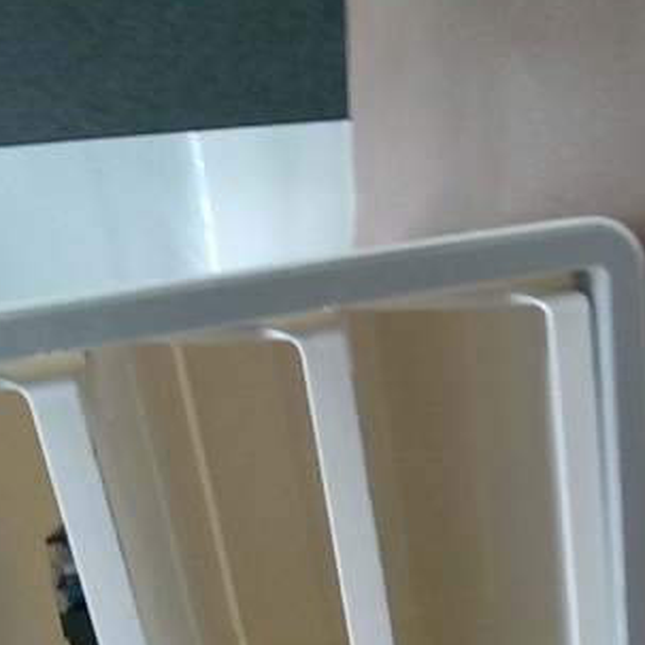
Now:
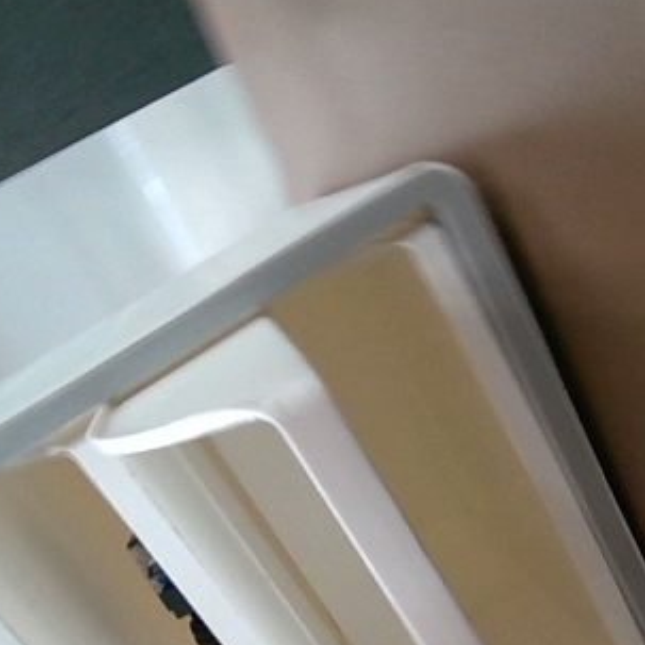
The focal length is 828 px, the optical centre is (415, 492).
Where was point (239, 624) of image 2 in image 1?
out of view
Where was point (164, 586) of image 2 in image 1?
[73, 606]
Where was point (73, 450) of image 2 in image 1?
[28, 391]
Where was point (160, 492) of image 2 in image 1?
[118, 488]
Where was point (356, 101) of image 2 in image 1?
[501, 144]
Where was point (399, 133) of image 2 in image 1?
[545, 189]
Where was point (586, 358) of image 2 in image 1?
out of view
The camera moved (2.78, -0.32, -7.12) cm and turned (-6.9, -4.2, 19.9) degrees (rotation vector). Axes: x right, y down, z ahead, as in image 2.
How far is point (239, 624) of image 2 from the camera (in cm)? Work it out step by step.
Same point in image 1: out of view, so can't triangulate
Depth ≈ 30.9 cm
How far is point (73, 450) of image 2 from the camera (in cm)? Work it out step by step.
Same point in image 1: (28, 391)
Lens distortion: small
Corrected for the turn = (28, 391) rotated by (6.9, 4.2, -19.9) degrees = (67, 421)
Shift in y = 421 − 450 = -29 px
Pixels from centre = 421 − 492 = -71 px
Depth = (focal length × move down − pixels from centre × move ahead) / shift = (828 × (-0.32) − (-71) × (-7.12)) / (-29) = (-264.96 − 505.52) / (-29) = -770.48 / (-29) = 26.6 cm
